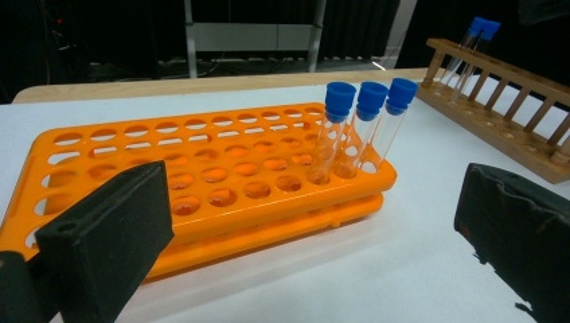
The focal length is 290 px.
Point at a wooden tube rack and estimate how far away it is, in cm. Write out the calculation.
Position in the image: (541, 152)
Edges: (486, 140), (515, 68)
Apparent size = sqrt((515 - 486)^2 + (140 - 68)^2) = 78 px
Physical size ≈ 9.1 cm
Depth = focal length * physical size / apparent size = 290 * 9.1 / 78 = 33.8 cm
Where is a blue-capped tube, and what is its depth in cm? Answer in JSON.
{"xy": [340, 90], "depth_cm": 16.5}
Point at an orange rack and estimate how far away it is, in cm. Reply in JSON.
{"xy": [246, 203], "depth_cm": 17.6}
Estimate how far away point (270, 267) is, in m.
0.20
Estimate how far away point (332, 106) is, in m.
0.16
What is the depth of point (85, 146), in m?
0.20
